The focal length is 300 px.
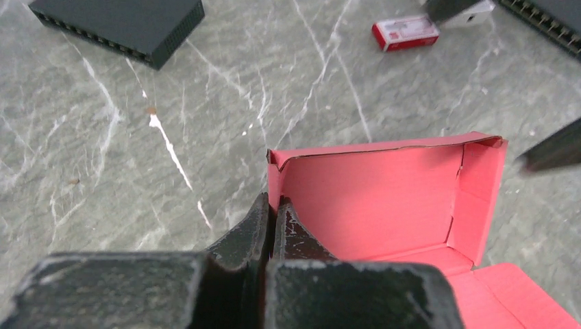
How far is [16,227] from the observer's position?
0.245 meters

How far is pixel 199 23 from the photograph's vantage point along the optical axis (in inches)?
14.25

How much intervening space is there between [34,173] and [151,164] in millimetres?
103

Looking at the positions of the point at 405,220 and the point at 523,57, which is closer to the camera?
the point at 405,220

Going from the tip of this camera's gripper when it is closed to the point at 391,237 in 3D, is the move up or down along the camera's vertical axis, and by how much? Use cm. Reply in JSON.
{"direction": "down", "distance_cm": 2.8}

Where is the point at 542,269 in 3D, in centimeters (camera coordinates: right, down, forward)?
(22.1, 8.9, 25.5)

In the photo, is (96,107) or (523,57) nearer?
(96,107)

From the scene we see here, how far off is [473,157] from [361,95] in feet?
0.568

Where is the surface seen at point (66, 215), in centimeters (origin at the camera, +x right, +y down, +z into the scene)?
(-19.2, 4.2, 25.1)

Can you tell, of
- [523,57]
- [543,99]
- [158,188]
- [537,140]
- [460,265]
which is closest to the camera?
[460,265]

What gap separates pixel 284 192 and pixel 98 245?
0.610 ft

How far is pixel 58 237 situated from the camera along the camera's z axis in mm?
243

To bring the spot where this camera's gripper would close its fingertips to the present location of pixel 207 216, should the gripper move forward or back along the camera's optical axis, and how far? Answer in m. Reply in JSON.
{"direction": "forward", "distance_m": 0.109}

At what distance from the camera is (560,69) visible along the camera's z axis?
365 millimetres

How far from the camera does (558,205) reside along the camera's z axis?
28.3 centimetres

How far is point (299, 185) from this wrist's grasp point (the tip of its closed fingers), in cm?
1.6

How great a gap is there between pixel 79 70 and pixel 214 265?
0.377 meters

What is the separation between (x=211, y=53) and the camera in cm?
34.3

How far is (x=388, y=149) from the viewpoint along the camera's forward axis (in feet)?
0.499

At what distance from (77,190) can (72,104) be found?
0.099 m

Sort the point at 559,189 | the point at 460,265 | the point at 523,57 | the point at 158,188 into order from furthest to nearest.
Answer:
the point at 523,57 > the point at 559,189 > the point at 158,188 > the point at 460,265

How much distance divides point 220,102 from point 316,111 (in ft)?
0.332

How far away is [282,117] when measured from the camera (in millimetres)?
309

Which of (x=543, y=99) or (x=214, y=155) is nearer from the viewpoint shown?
(x=214, y=155)

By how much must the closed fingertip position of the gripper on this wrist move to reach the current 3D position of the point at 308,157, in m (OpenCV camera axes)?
(0.016, -0.022, 0.004)

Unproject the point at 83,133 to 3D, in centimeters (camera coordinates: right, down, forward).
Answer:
(-20.2, -3.2, 28.7)

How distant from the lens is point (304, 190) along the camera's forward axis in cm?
16.0
